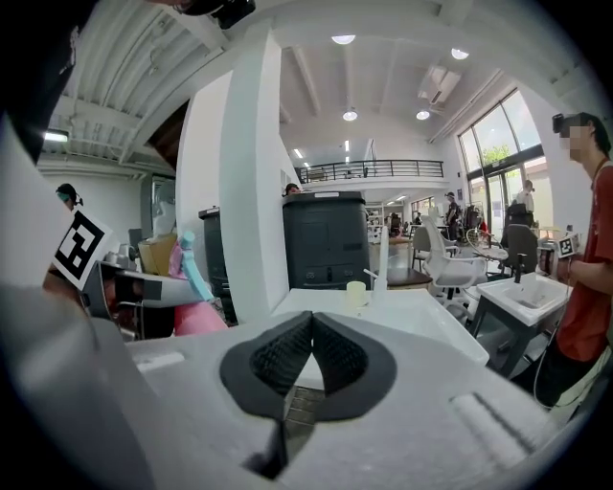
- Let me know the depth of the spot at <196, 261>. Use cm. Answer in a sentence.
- In camera coordinates, the spot at <196, 261> has a depth of 112.8 centimetres.
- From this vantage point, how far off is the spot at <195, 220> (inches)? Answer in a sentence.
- The camera is separated from the spot at <195, 220> by 44.4 inches.
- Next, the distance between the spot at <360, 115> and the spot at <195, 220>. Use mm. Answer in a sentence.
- In the real scene, the spot at <360, 115> and the spot at <195, 220> are separated by 6607 millimetres, point to point.
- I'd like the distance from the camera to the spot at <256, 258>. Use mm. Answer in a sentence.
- In camera coordinates, the spot at <256, 258> has a depth of 578 millimetres.
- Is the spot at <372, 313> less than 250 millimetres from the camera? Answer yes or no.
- no
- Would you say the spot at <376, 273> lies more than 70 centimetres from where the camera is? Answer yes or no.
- yes
